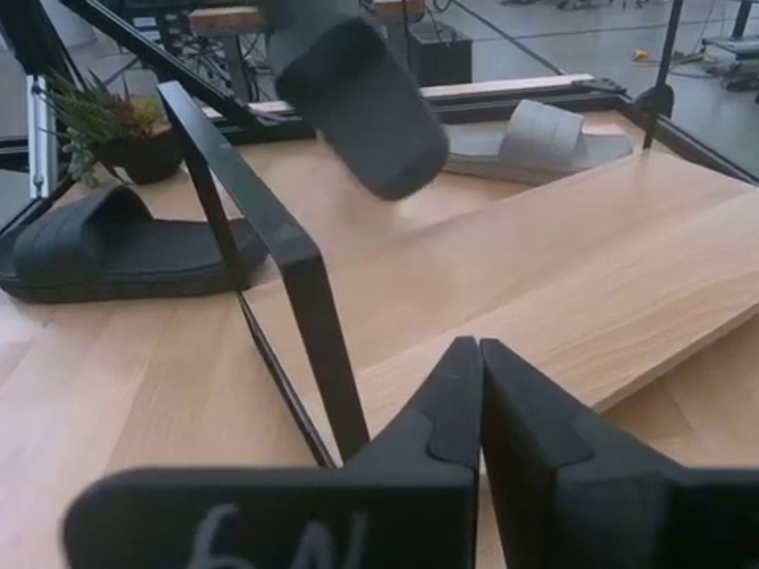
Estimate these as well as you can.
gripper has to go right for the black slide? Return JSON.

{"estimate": false}

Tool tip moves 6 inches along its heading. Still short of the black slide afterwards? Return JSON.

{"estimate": true}

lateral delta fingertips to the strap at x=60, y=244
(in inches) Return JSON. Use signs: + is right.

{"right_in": -11.6}

